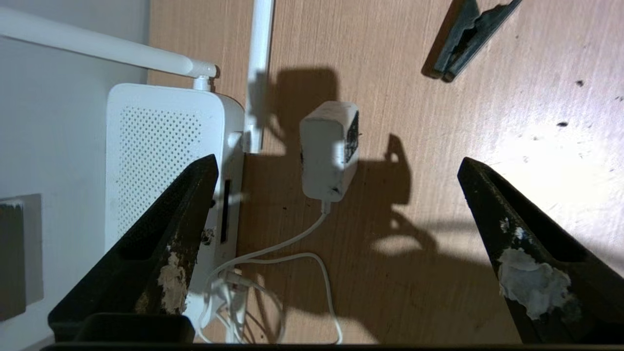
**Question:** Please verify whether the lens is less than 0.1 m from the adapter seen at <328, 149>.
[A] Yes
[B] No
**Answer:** [B]

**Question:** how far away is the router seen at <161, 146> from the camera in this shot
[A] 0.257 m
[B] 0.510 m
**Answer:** [A]

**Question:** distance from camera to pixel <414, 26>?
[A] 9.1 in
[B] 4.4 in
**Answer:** [A]

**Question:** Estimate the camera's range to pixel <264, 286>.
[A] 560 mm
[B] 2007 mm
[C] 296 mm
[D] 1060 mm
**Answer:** [C]

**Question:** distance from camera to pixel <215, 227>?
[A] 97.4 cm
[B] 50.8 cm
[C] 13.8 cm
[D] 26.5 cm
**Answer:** [D]

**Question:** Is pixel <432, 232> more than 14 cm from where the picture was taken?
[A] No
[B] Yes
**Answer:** [B]

